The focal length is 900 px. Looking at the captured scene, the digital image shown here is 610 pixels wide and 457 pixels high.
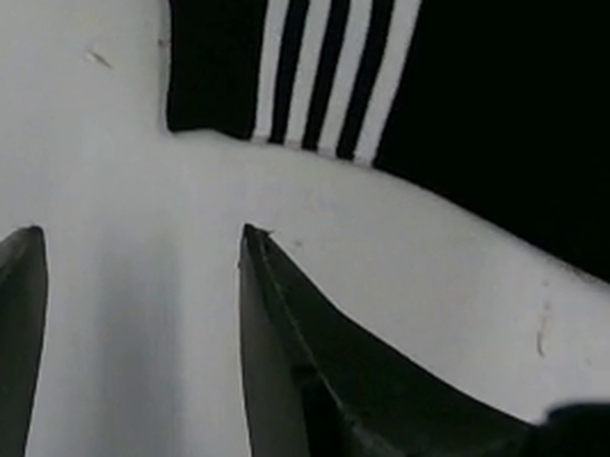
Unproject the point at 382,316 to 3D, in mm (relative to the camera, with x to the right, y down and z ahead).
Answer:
(18, 20, 220)

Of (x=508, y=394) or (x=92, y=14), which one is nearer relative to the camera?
(x=92, y=14)

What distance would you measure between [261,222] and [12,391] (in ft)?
0.309

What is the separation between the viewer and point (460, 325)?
0.225 metres

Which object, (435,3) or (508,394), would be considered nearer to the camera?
(435,3)

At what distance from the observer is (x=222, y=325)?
212mm

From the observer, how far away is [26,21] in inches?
7.21

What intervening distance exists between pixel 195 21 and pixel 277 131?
1.21 inches

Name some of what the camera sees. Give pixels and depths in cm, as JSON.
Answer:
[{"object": "sock", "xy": [519, 55], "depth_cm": 20.6}]

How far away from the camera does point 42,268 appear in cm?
15.2

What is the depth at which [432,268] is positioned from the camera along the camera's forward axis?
219 millimetres

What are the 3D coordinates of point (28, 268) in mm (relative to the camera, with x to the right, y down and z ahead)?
(-42, 6, 134)

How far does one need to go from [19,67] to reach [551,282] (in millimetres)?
135

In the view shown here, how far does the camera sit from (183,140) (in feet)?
0.650

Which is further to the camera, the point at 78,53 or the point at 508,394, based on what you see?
the point at 508,394

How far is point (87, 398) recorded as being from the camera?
210 mm

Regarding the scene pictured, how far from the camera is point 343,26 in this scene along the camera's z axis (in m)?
0.197

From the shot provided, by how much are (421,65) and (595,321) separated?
0.078 m
